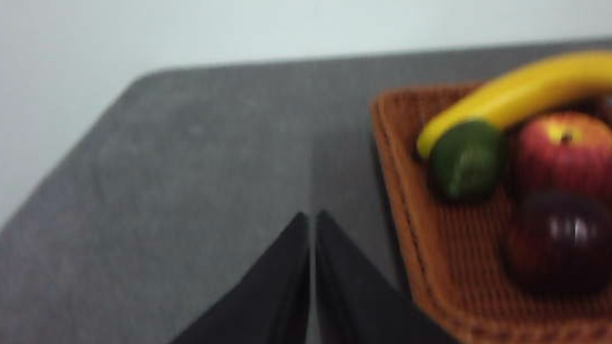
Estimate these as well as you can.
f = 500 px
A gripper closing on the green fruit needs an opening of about five centimetres.
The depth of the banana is forty-two centimetres.
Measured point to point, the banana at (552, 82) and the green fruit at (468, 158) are eleven centimetres apart.
